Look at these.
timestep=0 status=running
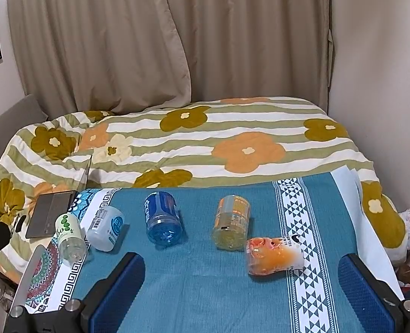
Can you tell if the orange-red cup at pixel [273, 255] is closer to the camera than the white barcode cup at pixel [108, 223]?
yes
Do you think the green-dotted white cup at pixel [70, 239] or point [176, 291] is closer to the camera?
point [176, 291]
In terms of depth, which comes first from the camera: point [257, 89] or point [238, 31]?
point [238, 31]
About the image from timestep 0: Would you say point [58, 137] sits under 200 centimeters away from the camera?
yes
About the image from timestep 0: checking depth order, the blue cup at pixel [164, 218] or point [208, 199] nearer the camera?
the blue cup at pixel [164, 218]
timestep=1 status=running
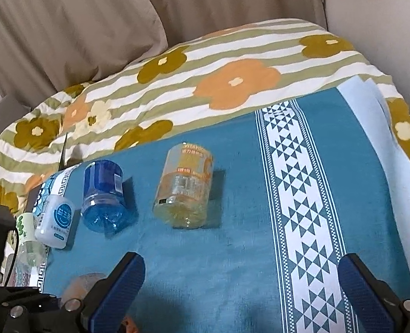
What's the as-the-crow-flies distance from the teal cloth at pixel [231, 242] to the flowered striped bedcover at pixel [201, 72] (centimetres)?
74.4 centimeters
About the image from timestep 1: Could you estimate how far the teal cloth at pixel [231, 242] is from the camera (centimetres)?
23.2 centimeters
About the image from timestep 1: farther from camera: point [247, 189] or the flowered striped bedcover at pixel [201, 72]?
the flowered striped bedcover at pixel [201, 72]
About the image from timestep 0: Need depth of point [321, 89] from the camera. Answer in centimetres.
129.7 centimeters
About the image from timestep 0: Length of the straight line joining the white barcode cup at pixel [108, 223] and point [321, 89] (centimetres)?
142.0 centimeters
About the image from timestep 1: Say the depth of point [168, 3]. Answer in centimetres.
105.9 centimeters
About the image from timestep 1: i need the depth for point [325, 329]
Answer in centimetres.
14.5 centimeters
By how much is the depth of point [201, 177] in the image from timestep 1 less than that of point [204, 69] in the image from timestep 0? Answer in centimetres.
115.3 centimeters
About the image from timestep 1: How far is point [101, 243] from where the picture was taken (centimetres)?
29.7 centimeters
